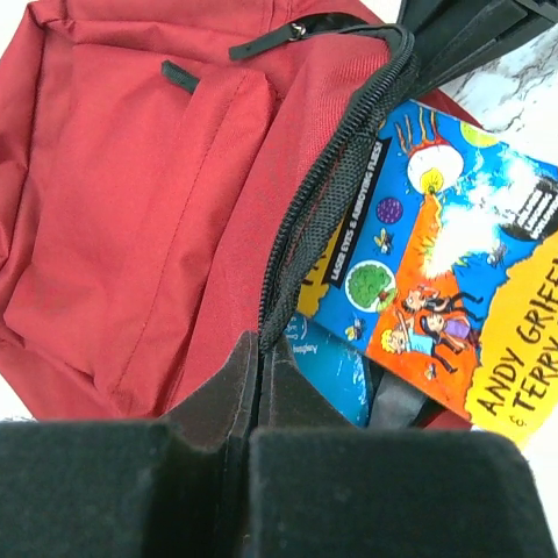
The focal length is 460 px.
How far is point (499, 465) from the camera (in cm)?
3.2
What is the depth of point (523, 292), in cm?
18.9
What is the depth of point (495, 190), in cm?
19.0
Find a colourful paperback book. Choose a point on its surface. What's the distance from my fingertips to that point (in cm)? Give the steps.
Where the fingertips would meet: at (265, 342), depth ≈ 14.9 cm
Colourful paperback book: at (483, 278), depth ≈ 19.9 cm
Ahead = object depth − fingertip depth = 19.9 − 14.9 = 5.0 cm
Right of the fingertips ≈ 9.3 cm
Down from the fingertips ≈ -2.1 cm
Straight-line distance = √(ahead² + right² + down²) = √(5.0² + 9.3² + (-2.1)²) = 10.8 cm
